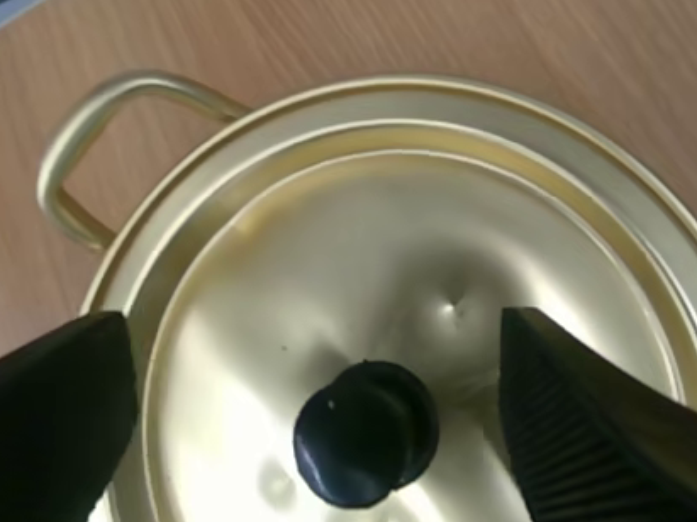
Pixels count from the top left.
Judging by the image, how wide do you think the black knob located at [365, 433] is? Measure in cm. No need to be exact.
3

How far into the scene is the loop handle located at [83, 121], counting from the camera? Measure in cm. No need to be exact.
28

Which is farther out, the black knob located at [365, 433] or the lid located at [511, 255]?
lid

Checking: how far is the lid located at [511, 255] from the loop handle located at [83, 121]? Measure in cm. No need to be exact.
20

